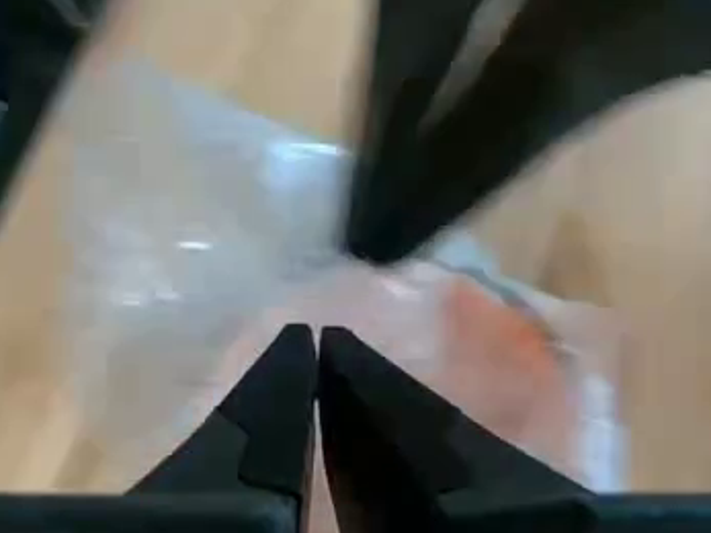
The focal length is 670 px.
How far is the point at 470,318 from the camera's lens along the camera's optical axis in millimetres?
215

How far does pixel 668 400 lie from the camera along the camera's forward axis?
0.753ft

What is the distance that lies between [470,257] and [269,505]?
0.648ft

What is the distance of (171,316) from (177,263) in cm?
1.8

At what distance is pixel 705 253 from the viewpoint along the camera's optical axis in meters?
0.238

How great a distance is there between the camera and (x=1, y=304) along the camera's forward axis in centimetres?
20.5

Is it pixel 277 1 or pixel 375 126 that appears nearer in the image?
pixel 375 126

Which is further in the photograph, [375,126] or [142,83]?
[142,83]

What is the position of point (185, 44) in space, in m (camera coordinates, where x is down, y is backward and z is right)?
(-0.078, -0.225, -0.060)

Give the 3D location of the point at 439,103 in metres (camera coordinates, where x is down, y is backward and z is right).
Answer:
(-0.024, -0.101, 0.012)

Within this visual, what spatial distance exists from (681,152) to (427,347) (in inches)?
4.50

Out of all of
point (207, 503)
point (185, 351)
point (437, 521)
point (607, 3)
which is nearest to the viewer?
point (207, 503)

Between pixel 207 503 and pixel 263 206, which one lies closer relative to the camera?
pixel 207 503

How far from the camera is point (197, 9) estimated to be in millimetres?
227

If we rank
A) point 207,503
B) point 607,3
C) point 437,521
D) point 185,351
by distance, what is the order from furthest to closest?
point 185,351 > point 607,3 > point 437,521 > point 207,503

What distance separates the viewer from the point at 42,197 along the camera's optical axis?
0.698 feet

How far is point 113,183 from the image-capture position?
0.217 m

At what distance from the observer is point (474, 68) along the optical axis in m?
0.101

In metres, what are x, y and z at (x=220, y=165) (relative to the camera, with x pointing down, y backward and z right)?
(-0.035, -0.222, -0.046)

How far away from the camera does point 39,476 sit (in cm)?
20.0

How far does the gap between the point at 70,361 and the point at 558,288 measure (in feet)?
0.531

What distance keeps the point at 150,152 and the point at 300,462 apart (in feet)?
0.585

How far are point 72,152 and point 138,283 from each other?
5.1 centimetres
